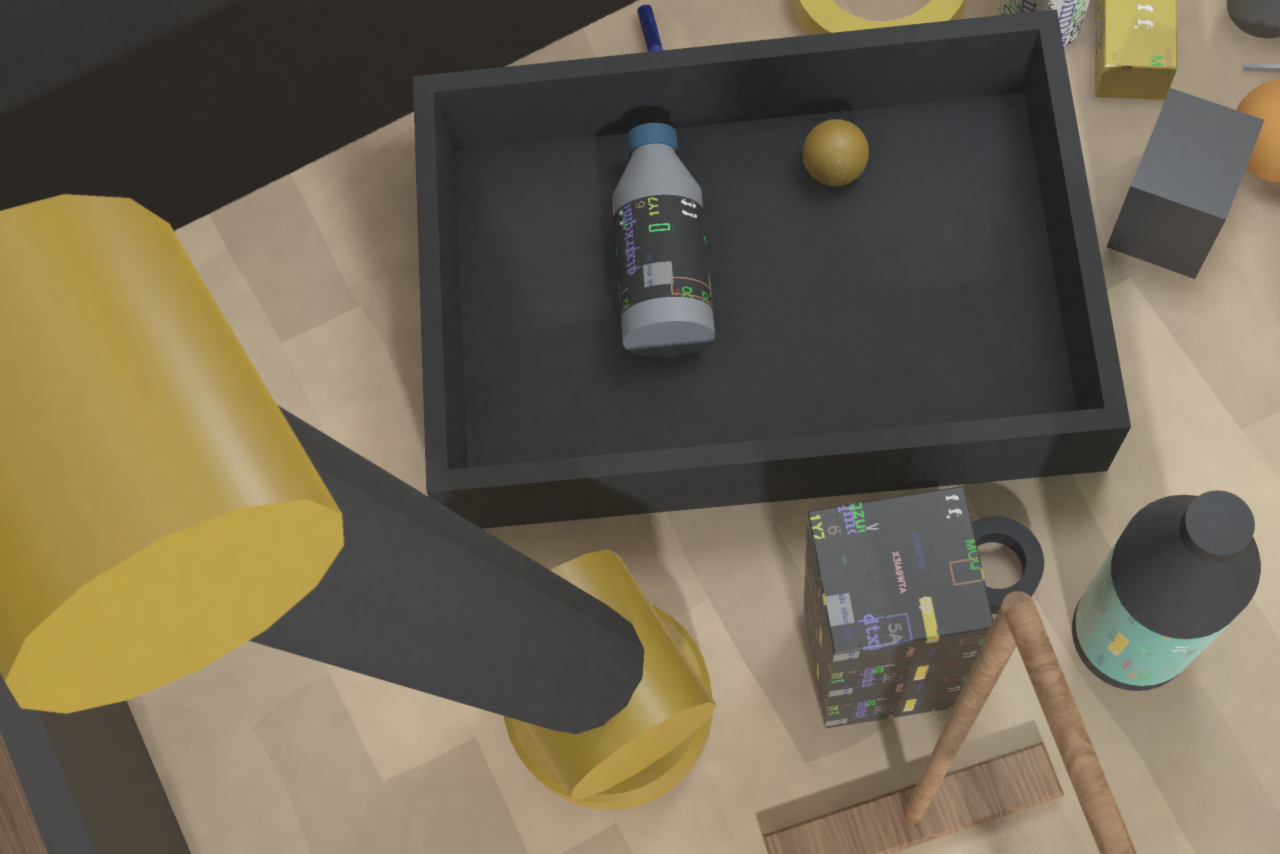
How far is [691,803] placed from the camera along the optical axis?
975 mm

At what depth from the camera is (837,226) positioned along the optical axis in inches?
42.57

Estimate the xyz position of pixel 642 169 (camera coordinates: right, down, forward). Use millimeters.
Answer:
(1, -152, 1049)

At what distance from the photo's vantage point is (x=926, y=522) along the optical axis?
821 mm

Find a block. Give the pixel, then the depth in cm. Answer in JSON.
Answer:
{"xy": [1185, 183], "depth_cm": 99.0}

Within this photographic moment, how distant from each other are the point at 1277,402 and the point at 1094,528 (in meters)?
0.132

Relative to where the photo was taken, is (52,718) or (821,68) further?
(821,68)

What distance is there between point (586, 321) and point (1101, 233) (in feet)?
1.030

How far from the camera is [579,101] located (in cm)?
107.4

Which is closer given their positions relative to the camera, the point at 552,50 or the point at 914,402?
the point at 914,402

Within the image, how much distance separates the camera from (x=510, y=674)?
692 millimetres

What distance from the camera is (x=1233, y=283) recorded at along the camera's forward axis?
3.453 ft

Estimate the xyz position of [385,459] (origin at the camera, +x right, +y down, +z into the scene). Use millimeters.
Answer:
(-151, 19, 1056)

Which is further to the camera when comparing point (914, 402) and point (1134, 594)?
point (914, 402)

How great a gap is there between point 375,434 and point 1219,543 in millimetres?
499

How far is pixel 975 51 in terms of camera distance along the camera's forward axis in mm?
1053

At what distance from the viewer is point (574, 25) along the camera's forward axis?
1.590 metres

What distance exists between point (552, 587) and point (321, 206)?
1.532ft
